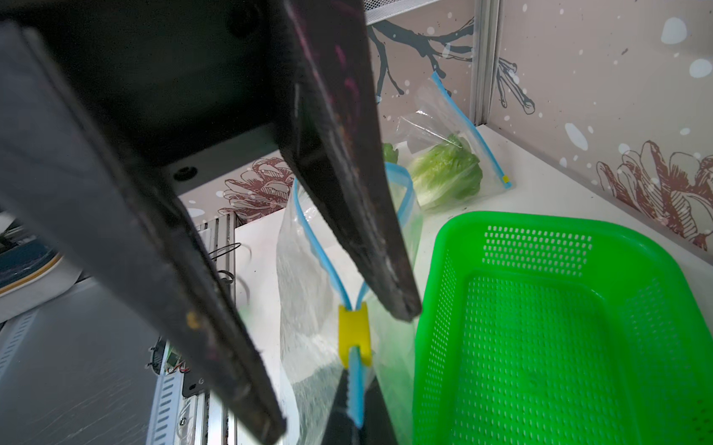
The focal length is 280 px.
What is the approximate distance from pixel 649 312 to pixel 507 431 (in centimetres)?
20.8

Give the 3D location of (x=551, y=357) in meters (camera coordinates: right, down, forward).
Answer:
(0.255, 0.165, 0.374)

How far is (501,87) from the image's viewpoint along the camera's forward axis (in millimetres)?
730

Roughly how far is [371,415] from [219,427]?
0.453 m

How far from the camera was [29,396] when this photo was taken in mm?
507

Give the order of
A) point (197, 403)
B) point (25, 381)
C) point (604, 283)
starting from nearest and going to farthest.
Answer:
point (604, 283) < point (197, 403) < point (25, 381)

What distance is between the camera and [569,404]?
33.9cm

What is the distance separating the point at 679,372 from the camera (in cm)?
27.9

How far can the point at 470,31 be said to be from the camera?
682 mm

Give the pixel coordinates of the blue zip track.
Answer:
[312, 238]

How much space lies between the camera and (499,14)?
2.121 ft

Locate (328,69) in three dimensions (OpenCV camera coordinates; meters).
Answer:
(-0.006, -0.033, 0.065)

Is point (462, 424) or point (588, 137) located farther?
point (588, 137)

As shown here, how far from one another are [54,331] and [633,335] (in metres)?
1.012

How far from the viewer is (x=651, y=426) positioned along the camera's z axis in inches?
11.59

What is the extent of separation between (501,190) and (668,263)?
297 mm

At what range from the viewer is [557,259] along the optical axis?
42.0cm

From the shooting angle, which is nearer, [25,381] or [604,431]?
[604,431]
